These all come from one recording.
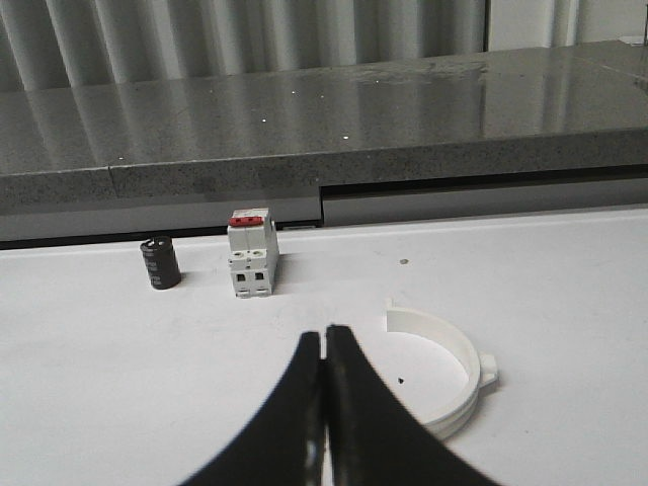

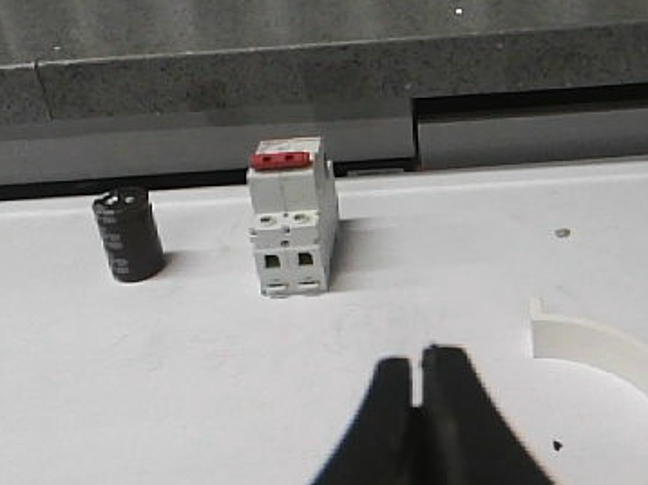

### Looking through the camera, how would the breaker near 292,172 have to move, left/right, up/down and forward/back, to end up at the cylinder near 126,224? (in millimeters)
Left: 94 mm, down: 29 mm, forward: 26 mm.

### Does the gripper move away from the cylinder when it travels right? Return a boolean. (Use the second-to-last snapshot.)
True

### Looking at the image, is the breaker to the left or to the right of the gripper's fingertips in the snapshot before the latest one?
Left.

